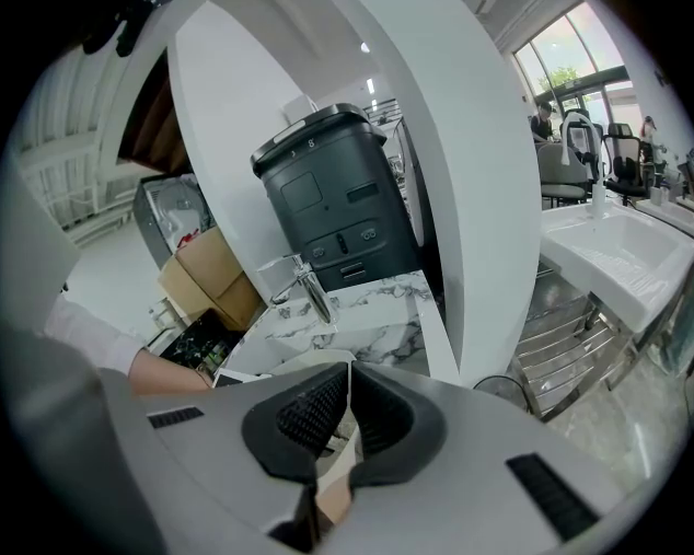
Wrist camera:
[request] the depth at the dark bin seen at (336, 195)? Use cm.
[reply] Approximately 59.7 cm
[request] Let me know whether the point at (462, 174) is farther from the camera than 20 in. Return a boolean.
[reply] False
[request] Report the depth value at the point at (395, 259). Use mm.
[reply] Approximately 684 mm
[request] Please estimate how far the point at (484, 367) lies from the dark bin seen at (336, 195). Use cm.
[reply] Approximately 86.0 cm
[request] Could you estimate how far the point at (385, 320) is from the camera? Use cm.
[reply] Approximately 31.5 cm
